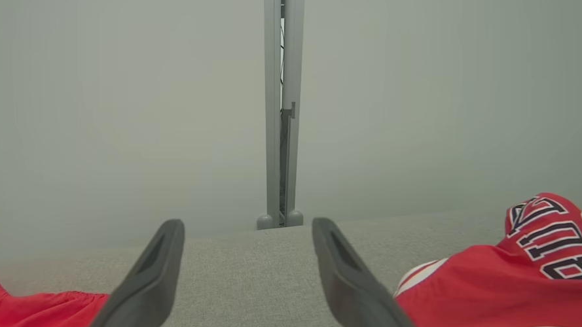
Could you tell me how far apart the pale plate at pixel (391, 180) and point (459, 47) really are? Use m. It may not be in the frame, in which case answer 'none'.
none

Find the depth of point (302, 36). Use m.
0.678

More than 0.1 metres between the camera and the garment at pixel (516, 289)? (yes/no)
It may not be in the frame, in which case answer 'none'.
yes

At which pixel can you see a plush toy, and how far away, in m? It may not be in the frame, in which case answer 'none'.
none

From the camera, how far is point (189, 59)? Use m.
0.636

